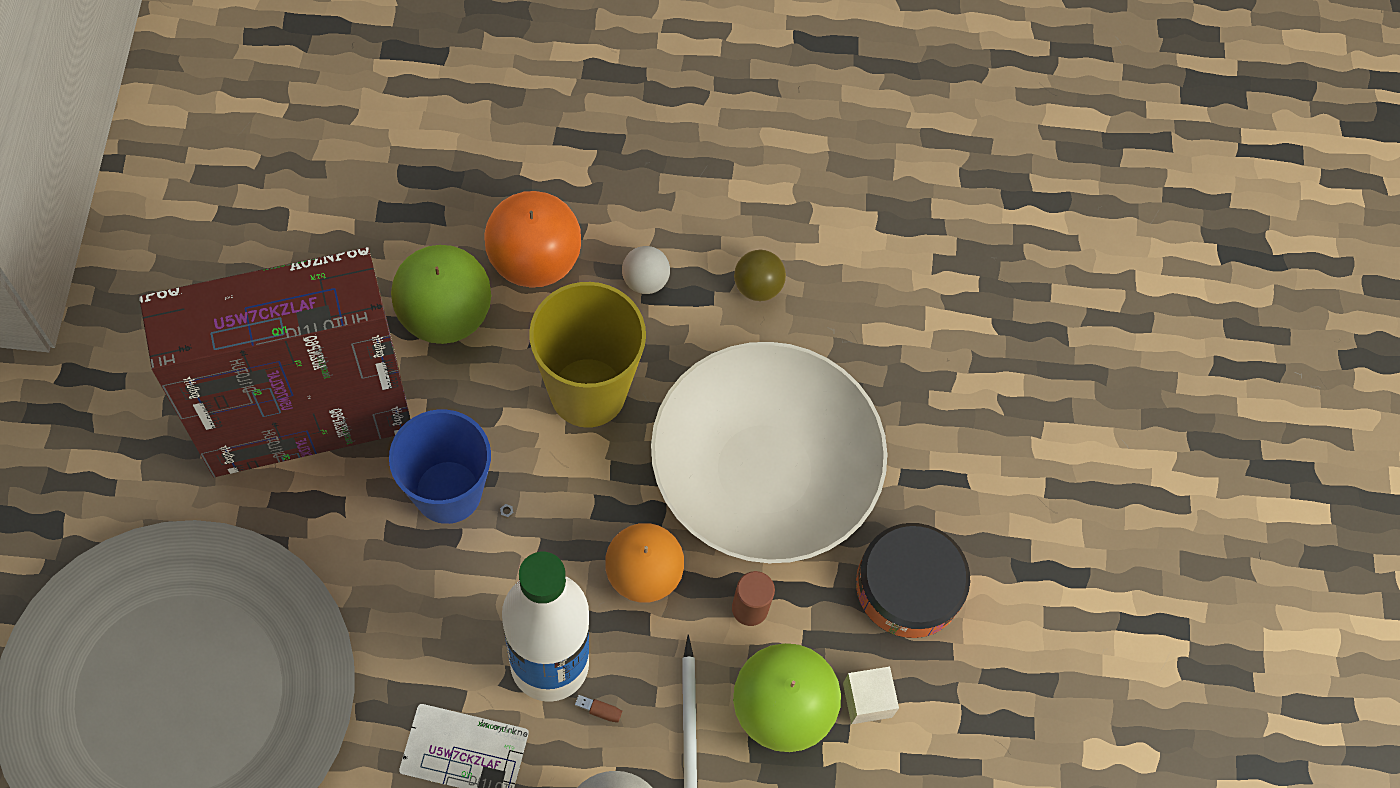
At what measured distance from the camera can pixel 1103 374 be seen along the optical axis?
1471 millimetres

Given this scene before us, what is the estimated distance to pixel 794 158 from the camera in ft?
5.04

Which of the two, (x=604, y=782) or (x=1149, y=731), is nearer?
(x=604, y=782)

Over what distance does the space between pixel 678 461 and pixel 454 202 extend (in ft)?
1.00

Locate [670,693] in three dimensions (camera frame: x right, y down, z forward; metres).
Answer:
(-0.022, 0.228, 1.346)

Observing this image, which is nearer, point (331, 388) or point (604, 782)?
point (604, 782)

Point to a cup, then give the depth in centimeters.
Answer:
(441, 464), 140.3 centimeters

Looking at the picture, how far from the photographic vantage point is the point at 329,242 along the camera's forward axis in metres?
1.48

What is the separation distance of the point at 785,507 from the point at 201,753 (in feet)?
1.57

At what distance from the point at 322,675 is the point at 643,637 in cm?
24.3

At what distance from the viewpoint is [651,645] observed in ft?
4.46

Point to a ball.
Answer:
(760, 275)

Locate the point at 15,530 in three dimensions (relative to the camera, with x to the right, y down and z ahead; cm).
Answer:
(-52.9, 10.5, 136.6)

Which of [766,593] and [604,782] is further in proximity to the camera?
[766,593]

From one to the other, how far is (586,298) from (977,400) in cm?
33.8

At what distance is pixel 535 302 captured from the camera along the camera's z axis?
1467 millimetres

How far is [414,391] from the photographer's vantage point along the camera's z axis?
56.30 inches

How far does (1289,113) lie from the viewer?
5.189ft

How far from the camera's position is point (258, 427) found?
1.33m
